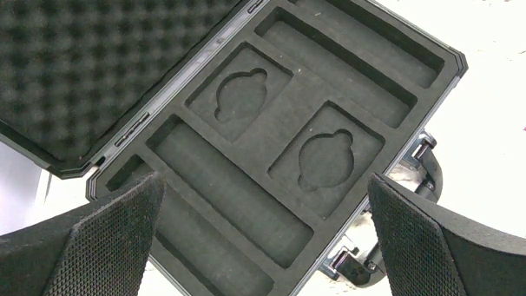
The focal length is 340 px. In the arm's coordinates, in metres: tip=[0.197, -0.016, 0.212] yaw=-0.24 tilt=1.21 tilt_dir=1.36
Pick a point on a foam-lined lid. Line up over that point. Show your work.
Foam-lined lid: pixel (110, 6)
Where the gripper would land: (283, 218)
Error right in the image ≈ -0.151 m
Error up in the image ≈ 0.177 m
Image right, in the arm's axes = (cos(yaw), sin(yaw)) = (cos(-0.24), sin(-0.24)) = (0.971, -0.238)
Image up, in the arm's axes = (-sin(yaw), cos(yaw)) = (0.238, 0.971)
Move = error right × image right + error up × image up = -0.151 × (0.971, -0.238) + 0.177 × (0.238, 0.971) = (-0.104, 0.208) m
Target = tip + move = (0.197, -0.016) + (-0.104, 0.208) = (0.093, 0.192) m
Length of the move = √((-0.104)² + 0.208²) = 0.233 m
Already lined up (within 0.02 m)? 0.233 ≥ 0.02, so no
